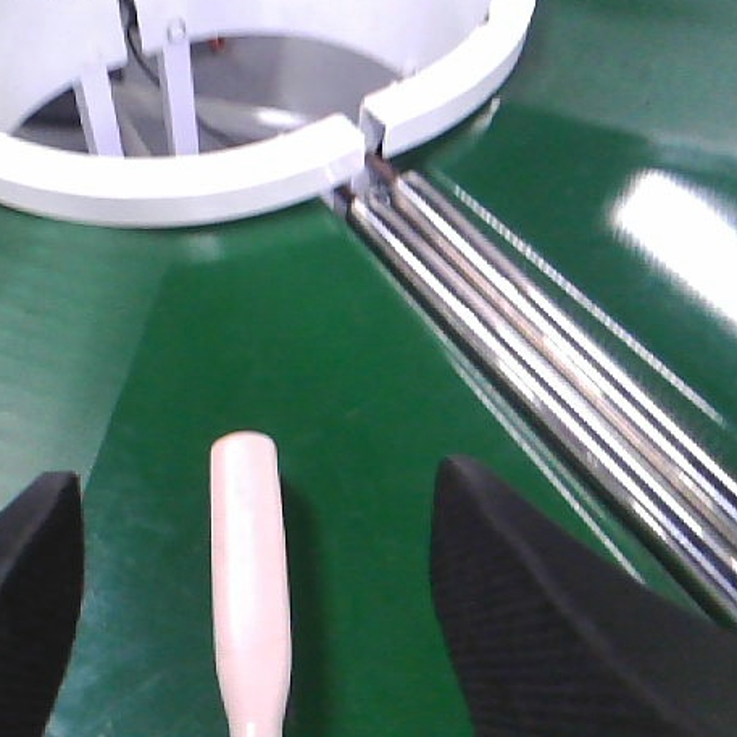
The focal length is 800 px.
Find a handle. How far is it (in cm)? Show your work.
Pixel: (249, 560)
Endpoints: (213, 586), (286, 583)
Apparent span = sqrt((286 - 213)^2 + (586 - 583)^2) = 73 px
Real span ≈ 3.6 cm
Distance from the camera = focal length * real span / apparent span = 800 * 3.6 / 73 = 39.5 cm
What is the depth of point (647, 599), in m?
0.080
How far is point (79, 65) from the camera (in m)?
1.038
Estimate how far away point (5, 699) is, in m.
0.088
